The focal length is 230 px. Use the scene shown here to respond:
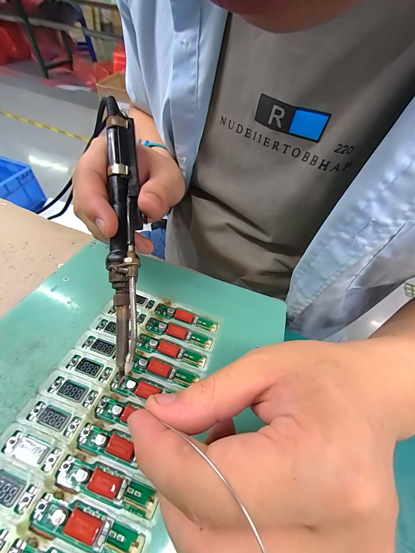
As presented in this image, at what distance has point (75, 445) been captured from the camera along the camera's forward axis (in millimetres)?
137

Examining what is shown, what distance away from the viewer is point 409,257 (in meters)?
0.19

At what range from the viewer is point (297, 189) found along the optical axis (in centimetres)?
19.8

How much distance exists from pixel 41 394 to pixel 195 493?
0.426ft

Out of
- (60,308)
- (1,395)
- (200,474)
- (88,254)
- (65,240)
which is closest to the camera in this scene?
(200,474)

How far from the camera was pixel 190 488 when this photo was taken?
0.07 meters

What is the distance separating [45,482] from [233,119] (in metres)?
0.28

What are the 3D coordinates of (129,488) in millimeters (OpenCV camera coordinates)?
(-43, 117, 129)

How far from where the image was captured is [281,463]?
7.4 cm

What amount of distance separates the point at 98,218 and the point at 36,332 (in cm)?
10.2

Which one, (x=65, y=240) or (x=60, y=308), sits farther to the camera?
(x=65, y=240)

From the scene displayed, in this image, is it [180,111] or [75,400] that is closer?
[75,400]

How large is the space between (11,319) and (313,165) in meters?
0.26

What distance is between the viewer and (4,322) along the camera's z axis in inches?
7.09

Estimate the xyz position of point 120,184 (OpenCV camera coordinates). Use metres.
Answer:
(-0.064, -0.068, 0.173)

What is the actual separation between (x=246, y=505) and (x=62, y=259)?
0.907 feet

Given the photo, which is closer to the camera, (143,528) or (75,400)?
(143,528)

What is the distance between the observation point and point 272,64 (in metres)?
0.16

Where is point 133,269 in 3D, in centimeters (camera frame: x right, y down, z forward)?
(-4.9, -0.5, 15.6)

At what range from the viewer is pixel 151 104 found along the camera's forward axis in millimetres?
266

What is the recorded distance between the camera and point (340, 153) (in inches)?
6.51

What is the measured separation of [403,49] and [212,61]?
129 millimetres

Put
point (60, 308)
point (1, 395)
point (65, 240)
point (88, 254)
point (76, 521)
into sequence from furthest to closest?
point (65, 240)
point (88, 254)
point (60, 308)
point (1, 395)
point (76, 521)
